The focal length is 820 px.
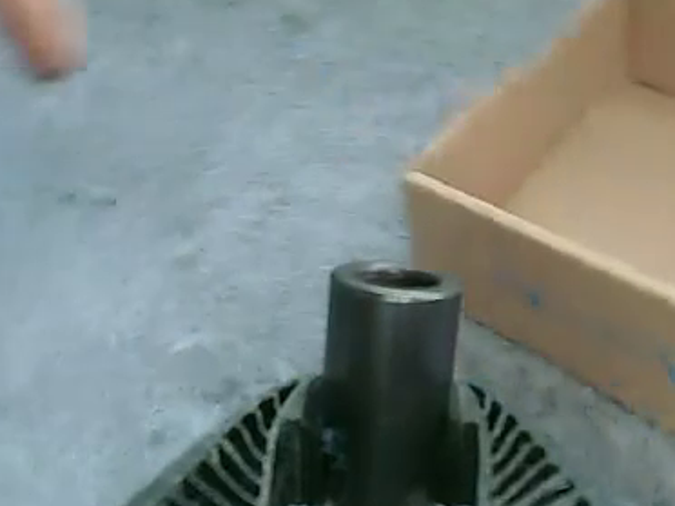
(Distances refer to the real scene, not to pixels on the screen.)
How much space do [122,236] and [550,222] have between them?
6.34 inches

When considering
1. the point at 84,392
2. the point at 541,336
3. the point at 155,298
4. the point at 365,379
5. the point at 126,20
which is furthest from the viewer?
the point at 126,20

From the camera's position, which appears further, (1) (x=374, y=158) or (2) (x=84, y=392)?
(1) (x=374, y=158)

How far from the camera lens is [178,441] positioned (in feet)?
0.827

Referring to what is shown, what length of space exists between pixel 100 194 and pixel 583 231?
0.191 metres

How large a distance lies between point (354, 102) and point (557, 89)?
9.7 centimetres

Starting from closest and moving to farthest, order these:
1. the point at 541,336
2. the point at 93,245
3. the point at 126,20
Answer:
1. the point at 541,336
2. the point at 93,245
3. the point at 126,20

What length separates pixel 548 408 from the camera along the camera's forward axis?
9.42 inches

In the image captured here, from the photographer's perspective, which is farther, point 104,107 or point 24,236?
point 104,107

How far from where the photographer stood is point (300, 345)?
270mm

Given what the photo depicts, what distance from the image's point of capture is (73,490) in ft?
0.808

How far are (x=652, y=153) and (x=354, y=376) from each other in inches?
9.15

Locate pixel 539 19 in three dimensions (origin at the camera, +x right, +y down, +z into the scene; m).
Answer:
(0.098, -0.114, 0.390)

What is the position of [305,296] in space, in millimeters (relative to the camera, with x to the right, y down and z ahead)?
(-11, 15, 285)

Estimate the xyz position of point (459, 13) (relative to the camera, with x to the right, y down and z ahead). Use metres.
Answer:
(0.061, -0.119, 0.403)

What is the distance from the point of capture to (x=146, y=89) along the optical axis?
393 millimetres

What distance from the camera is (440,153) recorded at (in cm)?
25.5

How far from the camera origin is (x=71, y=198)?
343mm

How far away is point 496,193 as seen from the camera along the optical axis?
0.293 m

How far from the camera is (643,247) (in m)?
0.275

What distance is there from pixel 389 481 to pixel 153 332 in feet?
0.593

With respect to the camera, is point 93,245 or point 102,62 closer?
point 93,245

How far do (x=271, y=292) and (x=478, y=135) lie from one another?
0.090m
